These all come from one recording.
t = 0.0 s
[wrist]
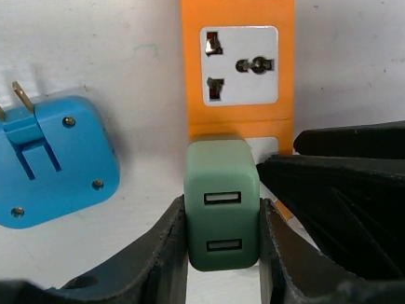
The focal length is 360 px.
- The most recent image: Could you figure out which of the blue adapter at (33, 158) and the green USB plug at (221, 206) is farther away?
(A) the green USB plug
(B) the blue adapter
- B
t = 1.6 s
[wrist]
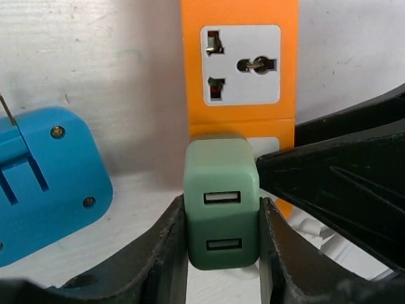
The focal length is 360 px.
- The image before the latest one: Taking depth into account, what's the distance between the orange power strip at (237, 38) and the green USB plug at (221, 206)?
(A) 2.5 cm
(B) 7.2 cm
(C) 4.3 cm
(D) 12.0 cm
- B
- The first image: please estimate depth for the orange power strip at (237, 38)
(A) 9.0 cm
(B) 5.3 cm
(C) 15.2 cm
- C
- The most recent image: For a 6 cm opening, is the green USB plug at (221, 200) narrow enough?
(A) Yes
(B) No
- A
